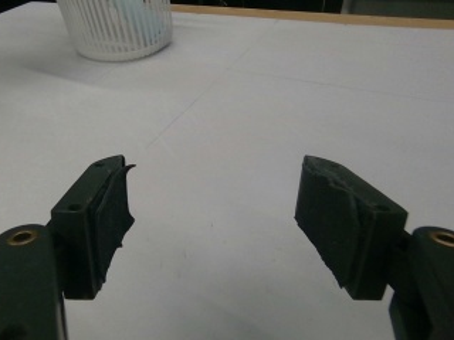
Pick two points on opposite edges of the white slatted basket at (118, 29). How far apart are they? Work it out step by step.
Real size: about 11.3 cm
Edges: (68, 30), (170, 30)
Size in pixels = 170 - 68 = 102 px
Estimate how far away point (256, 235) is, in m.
0.164
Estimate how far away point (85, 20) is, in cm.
31.6
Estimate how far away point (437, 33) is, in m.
0.311
